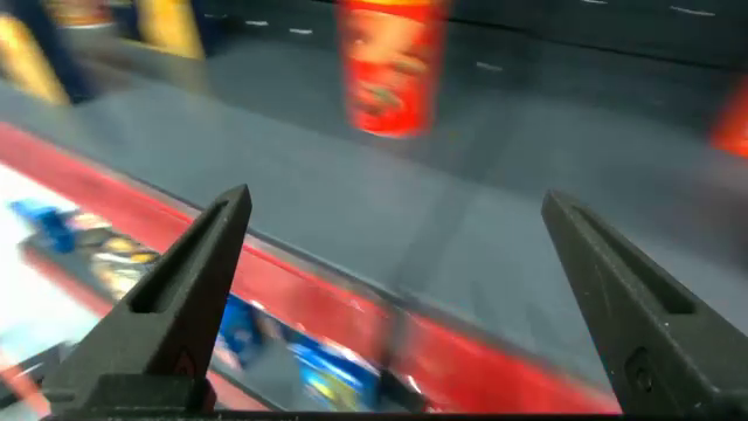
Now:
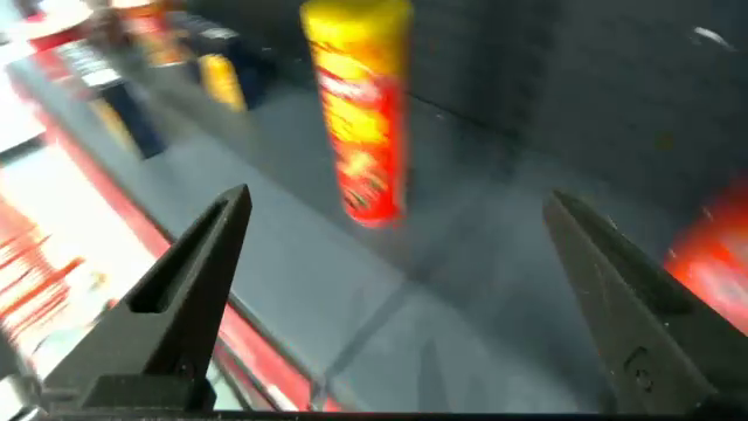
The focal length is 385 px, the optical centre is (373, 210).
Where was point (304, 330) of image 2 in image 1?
[349, 244]
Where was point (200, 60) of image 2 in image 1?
[142, 3]
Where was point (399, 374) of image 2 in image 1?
[494, 271]
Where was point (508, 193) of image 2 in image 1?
[534, 98]
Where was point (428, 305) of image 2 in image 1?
[495, 200]
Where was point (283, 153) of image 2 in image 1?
[260, 90]
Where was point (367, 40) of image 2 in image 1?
out of view
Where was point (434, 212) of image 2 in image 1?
[460, 121]
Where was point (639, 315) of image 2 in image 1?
on the gripper
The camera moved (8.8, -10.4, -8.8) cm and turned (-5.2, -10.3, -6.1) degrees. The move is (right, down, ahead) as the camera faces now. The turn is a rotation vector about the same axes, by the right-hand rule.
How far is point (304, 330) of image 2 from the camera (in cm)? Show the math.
In image 1: (349, 244)
Lens distortion: small
Corrected for the turn = (349, 244) rotated by (5.2, 10.3, 6.1) degrees = (417, 210)
Shift in y = 210 - 330 = -120 px
Pixels from centre = 210 - 210 = 0 px
Depth = (focal length · move down - pixels from centre · move ahead) / shift = (385 · (-10.4) - 0 · (-8.8)) / (-120) = (-4004 - 0) / (-120) = -4004 / (-120) = 33.4 cm
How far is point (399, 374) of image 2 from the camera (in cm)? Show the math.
In image 1: (494, 271)
Lens distortion: small
Corrected for the turn = (494, 271) rotated by (5.2, 10.3, 6.1) degrees = (567, 256)
Shift in x = 567 - 399 = 168 px
Pixels from centre = 567 - 373 = 194 px
Depth = (focal length · move right - pixels from centre · move ahead) / shift = (385 · 8.8 - 194 · (-8.8)) / 168 = (3388 - (-1707.2)) / 168 = 5095.2 / 168 = 30.3 cm
